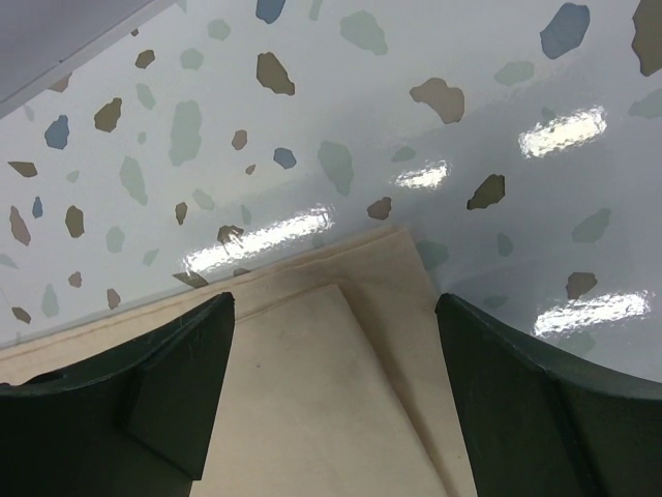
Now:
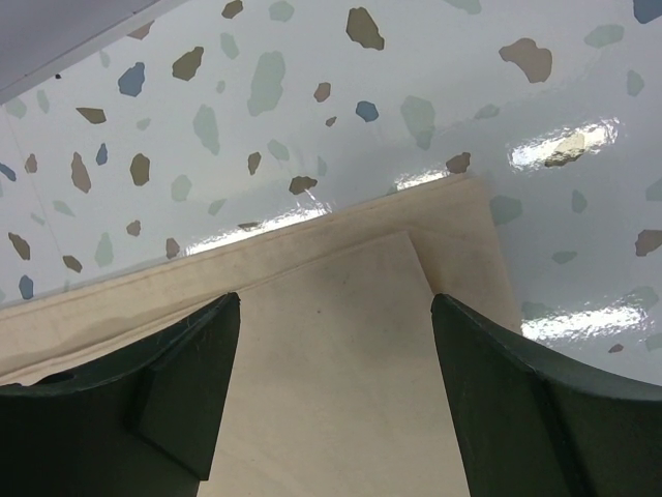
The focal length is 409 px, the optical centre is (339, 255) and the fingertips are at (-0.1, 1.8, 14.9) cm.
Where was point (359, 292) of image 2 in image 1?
[296, 346]
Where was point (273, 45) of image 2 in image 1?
[187, 94]
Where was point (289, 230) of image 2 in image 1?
[223, 284]
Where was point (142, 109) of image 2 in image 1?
[70, 161]
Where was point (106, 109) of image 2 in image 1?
[36, 162]
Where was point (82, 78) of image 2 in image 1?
[10, 132]
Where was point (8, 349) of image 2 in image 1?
out of view
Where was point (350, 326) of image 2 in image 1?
[291, 381]
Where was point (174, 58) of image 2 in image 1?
[94, 110]
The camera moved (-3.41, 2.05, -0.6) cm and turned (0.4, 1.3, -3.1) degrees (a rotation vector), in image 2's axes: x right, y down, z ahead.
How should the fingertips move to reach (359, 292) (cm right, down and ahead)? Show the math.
Same point in image 1: (296, 346)
Lens distortion: small
With the camera's turn undone = (296, 346) rotated by (-0.4, -1.3, 3.1) degrees = (282, 347)
Shift in x = 282 − 359 = -77 px
Pixels from centre = 282 − 339 = -57 px
Depth = (focal length × move right − pixels from centre × move ahead) / shift = (409 × (-3.41) − (-57) × (-0.6)) / (-77) = (-1394.69 − 34.2) / (-77) = -1428.89 / (-77) = 18.6 cm
Right of the camera = (x − centre x) × depth / focal length = (359 − 339) × 18.6 / 409 = 0.9 cm
Down from the camera = (y − centre y) × depth / focal length = (292 − 255) × 18.6 / 409 = 1.7 cm
From the fingertips = (right, down, depth) − fingertips = (0.9, 1.7, 18.6) − (-0.1, 1.8, 14.9) = (1.0, -0.1, 3.7) cm
Would closing now pinch that exact spot? no
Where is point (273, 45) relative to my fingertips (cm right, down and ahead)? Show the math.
Same point in image 1: (187, 94)
Lens distortion: small
With the camera's turn undone = (187, 94) rotated by (-0.4, -1.3, 3.1) degrees = (186, 88)
Shift in x = 186 − 273 = -87 px
Pixels from centre = 186 − 339 = -153 px
Depth = (focal length × move right − pixels from centre × move ahead) / shift = (409 × (-3.41) − (-153) × (-0.6)) / (-87) = (-1394.69 − 91.8) / (-87) = -1486.49 / (-87) = 17.1 cm
Right of the camera = (x − centre x) × depth / focal length = (273 − 339) × 17.1 / 409 = -2.8 cm
Down from the camera = (y − centre y) × depth / focal length = (45 − 255) × 17.1 / 409 = -8.8 cm
From the fingertips = (right, down, depth) − fingertips = (-2.8, -8.8, 17.1) − (-0.1, 1.8, 14.9) = (-2.7, -10.6, 2.2) cm
Would closing now pinch that exact spot? no
